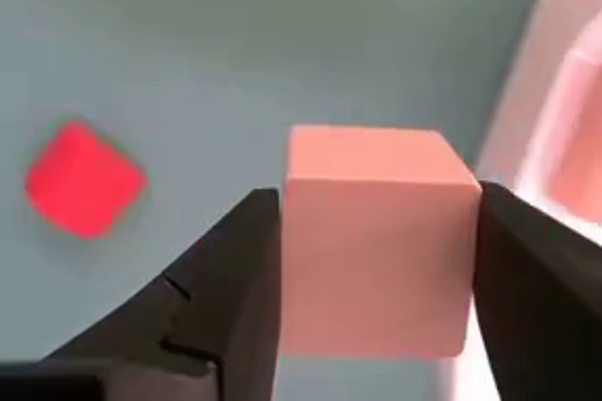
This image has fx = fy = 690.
### If the camera were centred on the red bar block @ (84,183) and should pan to centre the pale pink cube @ (382,187), which pan direction would be an error, right or left? Return JSON.
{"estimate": "left"}

### The arm must reach the pale pink cube @ (382,187), starting from the red bar block @ (84,183); which direction across the image is that, left or right? Return JSON.
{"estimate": "right"}

